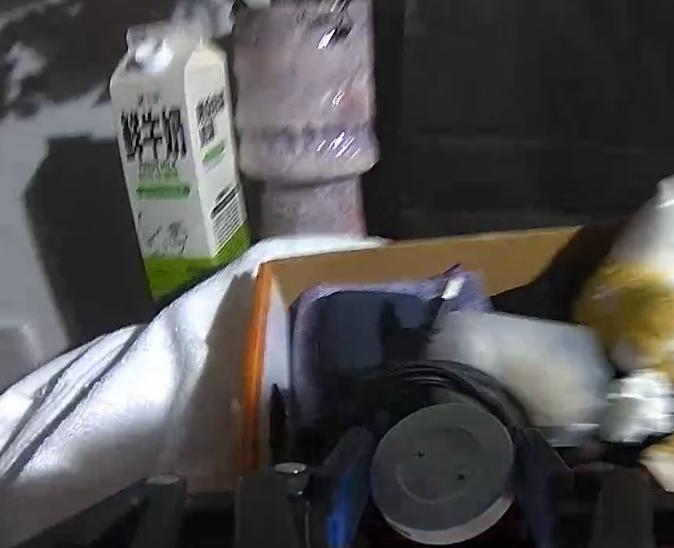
Tell which is farther away: the spot at 310,274 or the spot at 160,259. Tell me briefly.
=> the spot at 160,259
How far does the camera sit from the spot at 566,177? I need it in cm. Answer in a sentence.
=> I'd estimate 44.4 cm.
quick check: the spot at 267,212 or the spot at 573,53 closer to cam? Answer in a sentence.
=> The nearer one is the spot at 573,53.
Depth to the spot at 639,376, please. I need it in cm. Tell me briefly.
=> Depth: 25.8 cm.
Q: distance between the spot at 267,212 and the spot at 573,53? I need it in cm. Tell me briefly.
=> approx 29.1 cm
Please report the distance between the lens and the spot at 88,497. I need it in cm. Tell me briefly.
=> 26.1 cm, roughly.
How far apart are the spot at 639,376 and the spot at 566,177 in real space, point to point? I need it in cm. Tell me briefly.
=> Just about 23.0 cm.
Work out how far the spot at 160,259 is from the spot at 310,274. I need it in cm. Tell me briefly.
=> About 18.1 cm.
